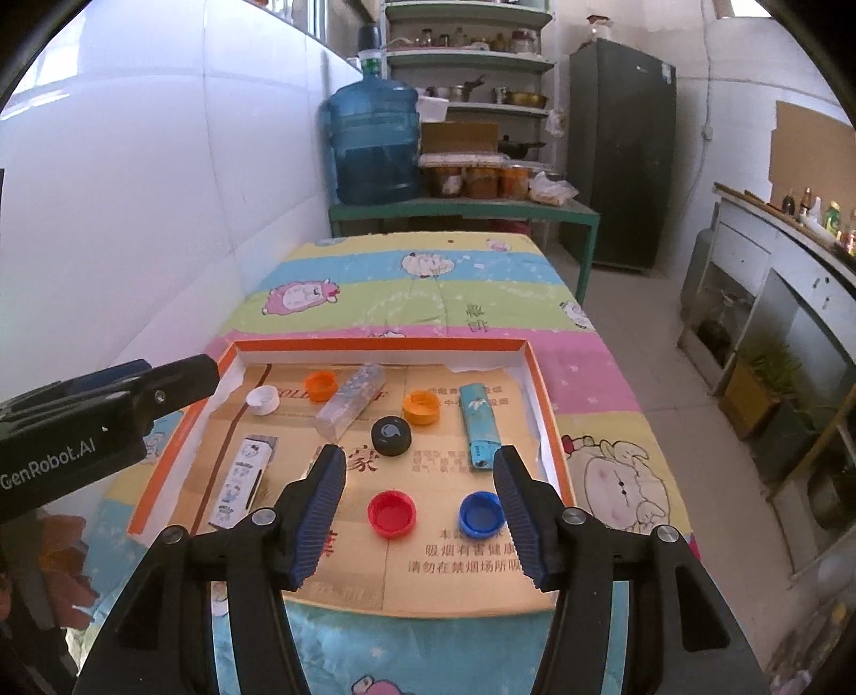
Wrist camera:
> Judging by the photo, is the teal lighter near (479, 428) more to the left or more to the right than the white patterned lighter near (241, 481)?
Right
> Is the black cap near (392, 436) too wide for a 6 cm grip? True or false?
False
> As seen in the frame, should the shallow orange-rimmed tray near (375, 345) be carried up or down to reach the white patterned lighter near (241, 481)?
Down
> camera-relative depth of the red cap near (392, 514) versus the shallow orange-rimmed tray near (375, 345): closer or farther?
Closer
